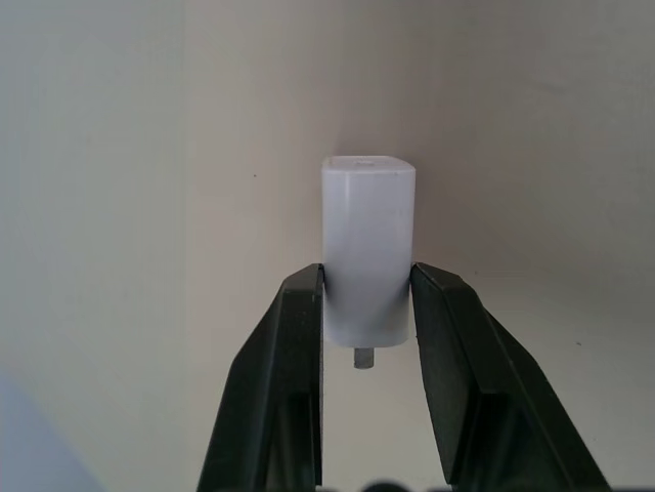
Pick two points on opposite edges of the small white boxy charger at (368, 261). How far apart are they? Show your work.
Physical span: about 2.1 cm
Edge pixels: (323, 261), (410, 261)
Apparent span = 410 - 323 = 87 px
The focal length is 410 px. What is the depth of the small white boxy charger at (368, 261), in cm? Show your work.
Distance from the camera = focal length * physical span / apparent span = 410 * 2.1 / 87 = 9.9 cm
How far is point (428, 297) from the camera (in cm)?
8.6
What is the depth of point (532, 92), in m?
0.100
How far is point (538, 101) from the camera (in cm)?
9.9
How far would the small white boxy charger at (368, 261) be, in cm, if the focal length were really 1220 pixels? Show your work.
Distance from the camera = focal length * physical span / apparent span = 1220 * 2.1 / 87 = 29.4 cm
